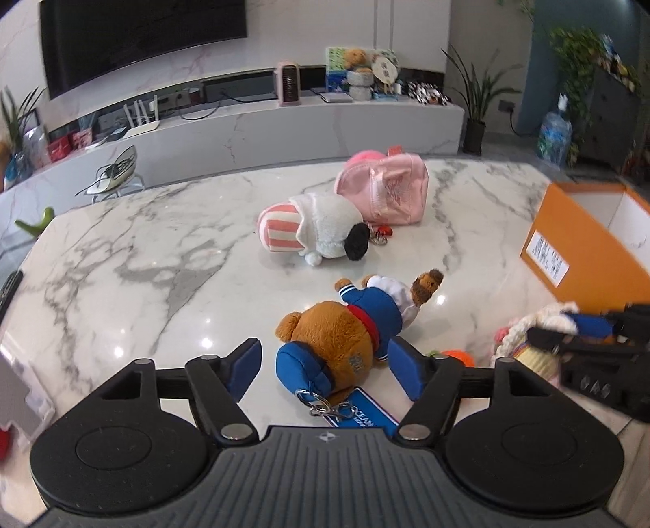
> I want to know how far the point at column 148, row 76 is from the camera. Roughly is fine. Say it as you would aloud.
One hundred nineteen centimetres.
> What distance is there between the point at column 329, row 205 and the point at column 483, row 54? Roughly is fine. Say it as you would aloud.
Two hundred eight centimetres.
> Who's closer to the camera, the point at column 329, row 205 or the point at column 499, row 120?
The point at column 329, row 205.
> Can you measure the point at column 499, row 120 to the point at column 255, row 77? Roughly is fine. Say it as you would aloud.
One hundred seventy-eight centimetres.
